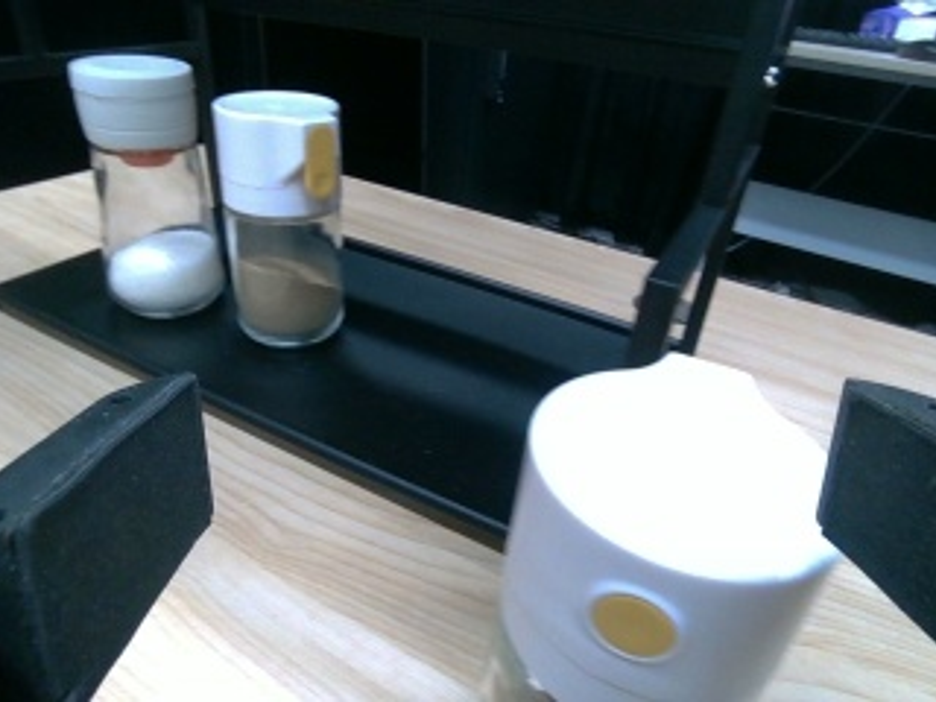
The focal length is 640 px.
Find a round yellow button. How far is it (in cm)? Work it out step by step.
Position in the image: (636, 627)
Edge pixels: (595, 625), (677, 625)
Size in pixels = 677 − 595 = 82 px
Actual size ≈ 1.4 cm
Distance = focal length × actual size / size in pixels = 640 × 1.4 / 82 = 10.9 cm
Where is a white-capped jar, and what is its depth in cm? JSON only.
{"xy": [130, 89], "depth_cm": 30.3}
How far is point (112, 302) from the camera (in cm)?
38.3
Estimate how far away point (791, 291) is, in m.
1.92
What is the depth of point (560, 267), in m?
0.51
